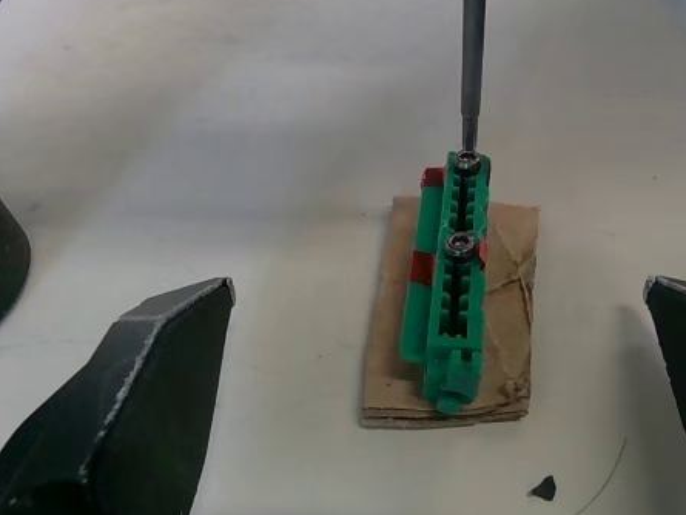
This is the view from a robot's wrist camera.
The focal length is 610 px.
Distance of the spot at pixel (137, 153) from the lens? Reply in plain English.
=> I'd estimate 14.8 centimetres.
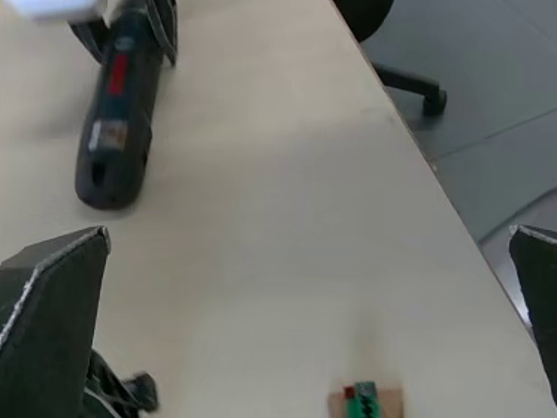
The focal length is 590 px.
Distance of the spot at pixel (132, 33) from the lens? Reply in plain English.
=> I'd estimate 33.0 centimetres.
